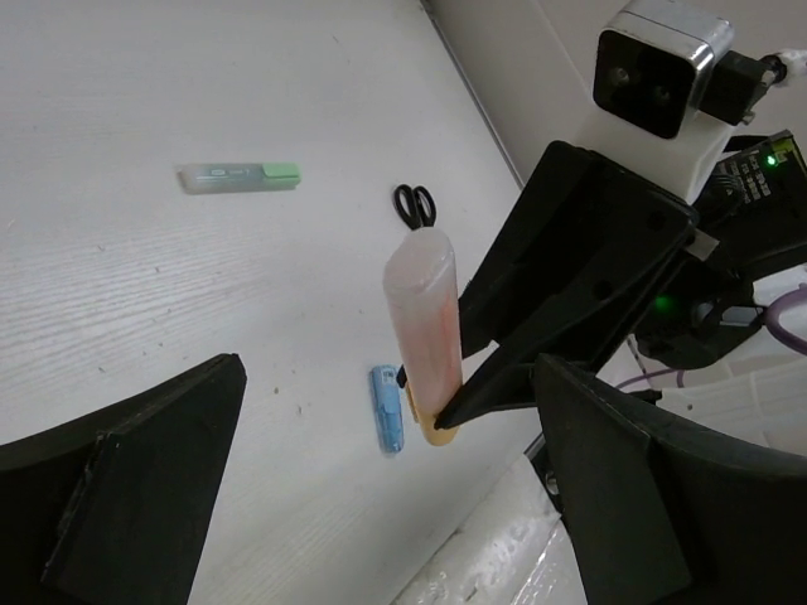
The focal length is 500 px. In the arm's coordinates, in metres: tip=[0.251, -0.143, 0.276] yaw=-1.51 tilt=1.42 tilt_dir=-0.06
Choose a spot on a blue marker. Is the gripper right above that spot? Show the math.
Blue marker: pixel (387, 409)
Where the gripper would land: (153, 479)
Offset right in the image ≈ 0.192 m
Offset up in the image ≈ 0.082 m
Image right, in the arm's axes = (cos(yaw), sin(yaw)) = (cos(-1.51), sin(-1.51)) = (0.061, -0.998)
Image up, in the arm's axes = (-sin(yaw), cos(yaw)) = (0.998, 0.061)
Move = offset right * image right + offset up * image up = 0.192 * (0.061, -0.998) + 0.082 * (0.998, 0.061) = (0.094, -0.187) m
New position = tip + move = (0.251, -0.143) + (0.094, -0.187) = (0.345, -0.330) m
Distance to move = sqrt(0.094^2 + (-0.187)^2) = 0.209 m
Lined up (within 0.02 m)? 0.209 >= 0.02, so no
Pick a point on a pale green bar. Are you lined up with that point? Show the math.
Pale green bar: pixel (240, 177)
Where the gripper would land: (153, 479)
Offset right in the image ≈ 0.013 m
Offset up in the image ≈ 0.268 m
Image right, in the arm's axes = (cos(yaw), sin(yaw)) = (cos(-1.51), sin(-1.51)) = (0.061, -0.998)
Image up, in the arm's axes = (-sin(yaw), cos(yaw)) = (0.998, 0.061)
Move = offset right * image right + offset up * image up = 0.013 * (0.061, -0.998) + 0.268 * (0.998, 0.061) = (0.268, 0.003) m
New position = tip + move = (0.251, -0.143) + (0.268, 0.003) = (0.519, -0.140) m
Distance to move = sqrt(0.268^2 + 0.003^2) = 0.268 m
Lined up (within 0.02 m)? 0.268 >= 0.02, so no
